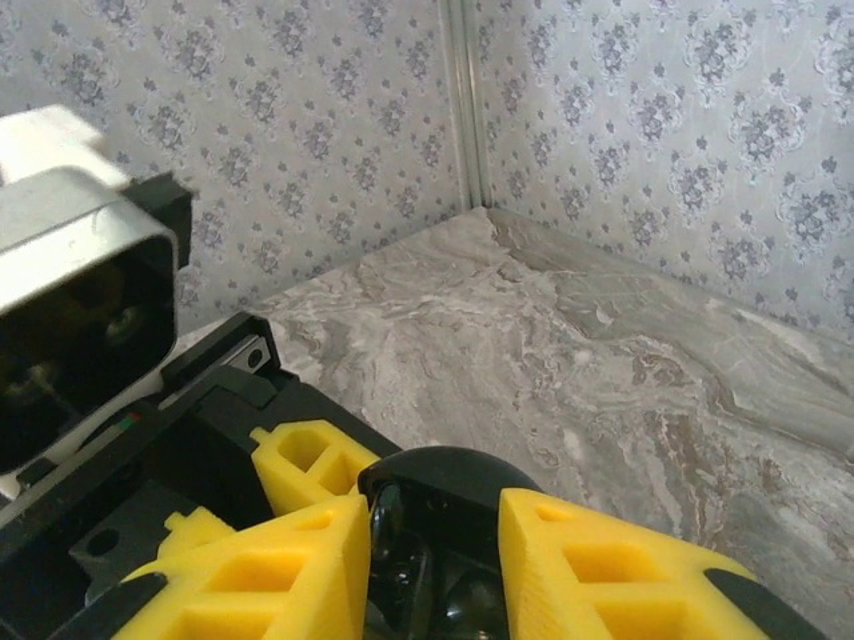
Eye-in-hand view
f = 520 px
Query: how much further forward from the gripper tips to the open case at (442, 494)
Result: 0.006m
